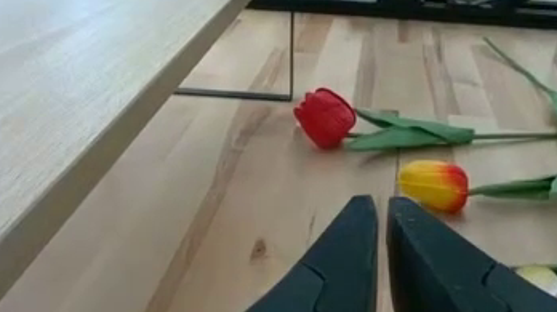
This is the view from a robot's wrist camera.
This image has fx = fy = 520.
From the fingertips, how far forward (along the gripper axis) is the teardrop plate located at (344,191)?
Not in view.
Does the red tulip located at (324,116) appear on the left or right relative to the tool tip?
Left.
